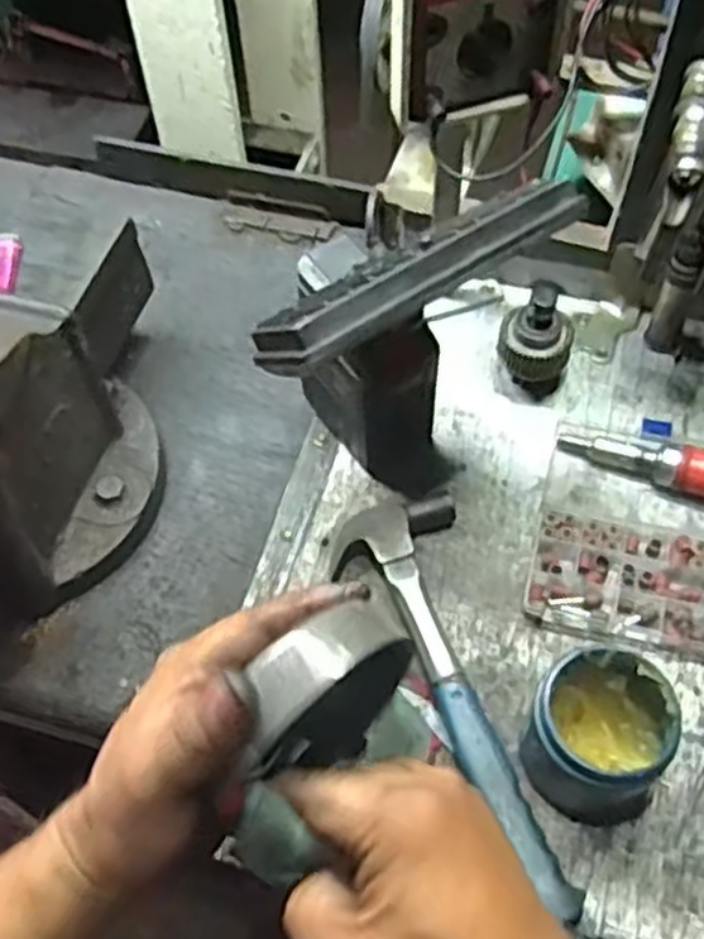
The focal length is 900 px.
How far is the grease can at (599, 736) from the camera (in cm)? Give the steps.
Edge pixels: (596, 644), (596, 827)
Actual span ≈ 12.5 cm
Apparent span = 827 - 644 = 183 px
Distance = focal length × actual span / apparent span = 900 × 12.5 / 183 = 61.5 cm
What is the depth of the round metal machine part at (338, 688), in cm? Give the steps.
Edge pixels: (347, 600), (347, 764)
Actual span ≈ 7.1 cm
Apparent span = 764 - 600 = 164 px
Distance = focal length × actual span / apparent span = 900 × 7.1 / 164 = 39.0 cm
